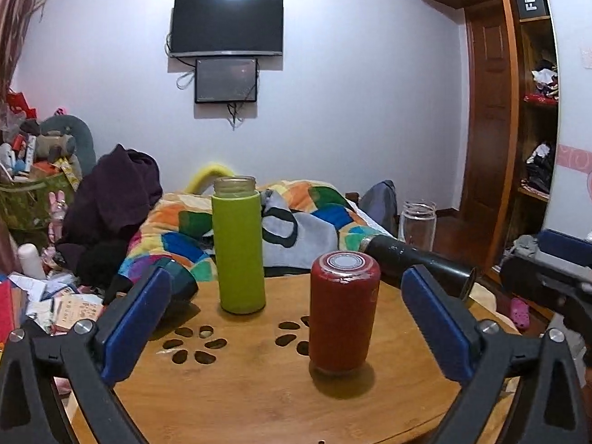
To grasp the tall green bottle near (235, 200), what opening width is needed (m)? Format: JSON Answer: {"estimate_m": 0.060}
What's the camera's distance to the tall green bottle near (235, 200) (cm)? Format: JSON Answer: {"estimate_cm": 32.2}
